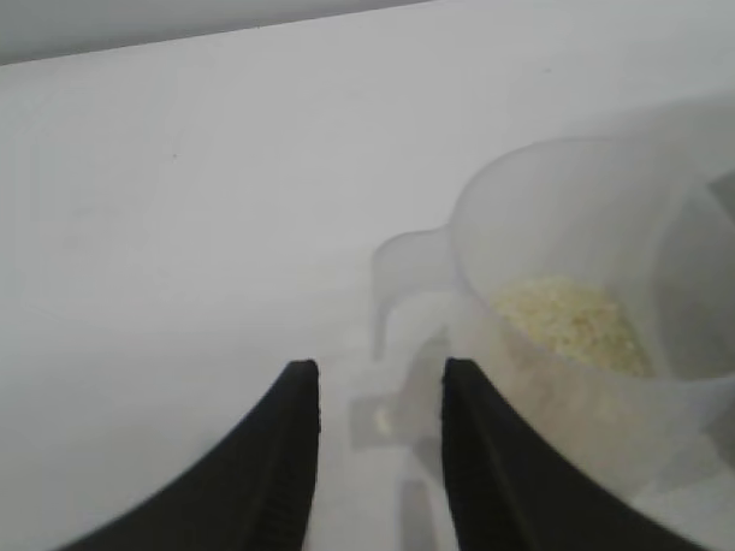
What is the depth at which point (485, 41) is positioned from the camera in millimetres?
347

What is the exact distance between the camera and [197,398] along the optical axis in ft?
0.630

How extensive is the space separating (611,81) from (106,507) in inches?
11.51

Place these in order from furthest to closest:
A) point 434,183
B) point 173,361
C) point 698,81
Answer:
point 698,81
point 434,183
point 173,361

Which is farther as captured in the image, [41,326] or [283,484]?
[41,326]

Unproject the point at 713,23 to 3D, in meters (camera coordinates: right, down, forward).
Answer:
(0.203, -0.148, 0.359)

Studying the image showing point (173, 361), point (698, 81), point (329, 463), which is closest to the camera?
point (329, 463)

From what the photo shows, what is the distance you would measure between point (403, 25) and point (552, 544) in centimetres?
34.2

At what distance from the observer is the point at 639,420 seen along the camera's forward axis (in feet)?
0.411

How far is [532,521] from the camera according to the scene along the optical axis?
0.229ft

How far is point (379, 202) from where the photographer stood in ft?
0.829

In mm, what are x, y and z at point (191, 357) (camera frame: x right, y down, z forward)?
(-56, 26, 202)

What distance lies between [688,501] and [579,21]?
29.0cm

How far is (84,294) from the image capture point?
0.726 feet

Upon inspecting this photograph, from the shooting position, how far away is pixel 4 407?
0.191 metres

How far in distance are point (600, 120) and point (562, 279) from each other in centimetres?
14.3

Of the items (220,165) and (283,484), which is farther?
(220,165)

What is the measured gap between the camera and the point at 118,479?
6.89 inches

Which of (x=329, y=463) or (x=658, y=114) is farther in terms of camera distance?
(x=658, y=114)

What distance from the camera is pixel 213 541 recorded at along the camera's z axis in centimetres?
6.5

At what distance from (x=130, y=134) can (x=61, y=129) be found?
3.2 cm

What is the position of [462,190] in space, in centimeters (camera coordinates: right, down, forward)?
(4.0, -3.6, 25.8)

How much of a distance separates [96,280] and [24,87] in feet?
0.494
